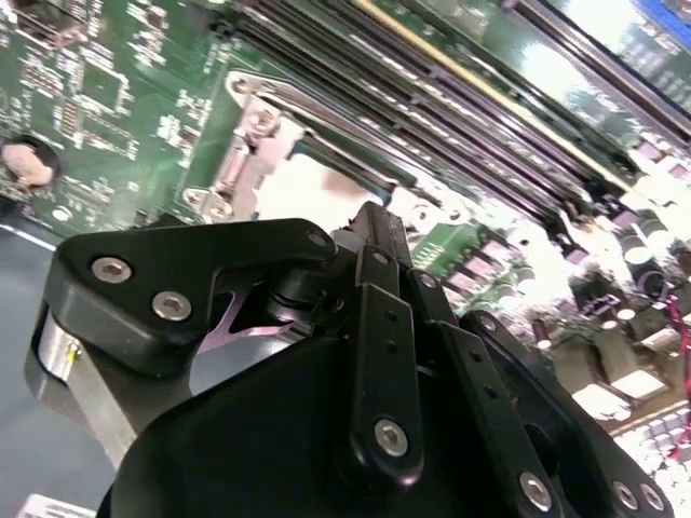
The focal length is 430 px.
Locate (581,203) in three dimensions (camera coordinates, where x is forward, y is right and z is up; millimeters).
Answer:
(155, 87, 19)

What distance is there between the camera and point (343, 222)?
17.4 cm

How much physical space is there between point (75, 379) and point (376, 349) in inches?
2.17

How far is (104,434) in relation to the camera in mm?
72

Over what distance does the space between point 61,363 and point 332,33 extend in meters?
0.116

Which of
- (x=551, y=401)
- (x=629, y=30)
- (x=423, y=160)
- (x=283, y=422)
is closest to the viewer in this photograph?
(x=283, y=422)

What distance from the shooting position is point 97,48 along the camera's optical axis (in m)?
0.150

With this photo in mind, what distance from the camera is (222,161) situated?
16.7cm

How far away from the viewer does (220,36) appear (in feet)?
0.416

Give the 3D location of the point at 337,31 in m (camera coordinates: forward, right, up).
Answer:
(0.133, -0.002, 0.070)

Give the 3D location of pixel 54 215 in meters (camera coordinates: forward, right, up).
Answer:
(0.200, -0.137, 0.019)

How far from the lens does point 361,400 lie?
0.068 meters

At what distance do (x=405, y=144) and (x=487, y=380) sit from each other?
9.4 cm

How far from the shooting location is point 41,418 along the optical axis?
0.162 metres

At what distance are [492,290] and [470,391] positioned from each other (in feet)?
0.401

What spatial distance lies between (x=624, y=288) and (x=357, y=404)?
16.8 centimetres

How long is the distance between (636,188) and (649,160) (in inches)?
0.81

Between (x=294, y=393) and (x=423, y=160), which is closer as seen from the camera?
(x=294, y=393)

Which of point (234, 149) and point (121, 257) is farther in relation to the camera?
point (234, 149)

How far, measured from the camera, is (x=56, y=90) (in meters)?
0.162

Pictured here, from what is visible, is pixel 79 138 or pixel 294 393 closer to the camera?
pixel 294 393

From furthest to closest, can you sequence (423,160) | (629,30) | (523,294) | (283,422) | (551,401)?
(523,294) > (423,160) > (629,30) > (551,401) > (283,422)

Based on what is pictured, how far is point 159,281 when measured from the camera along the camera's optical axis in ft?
0.255
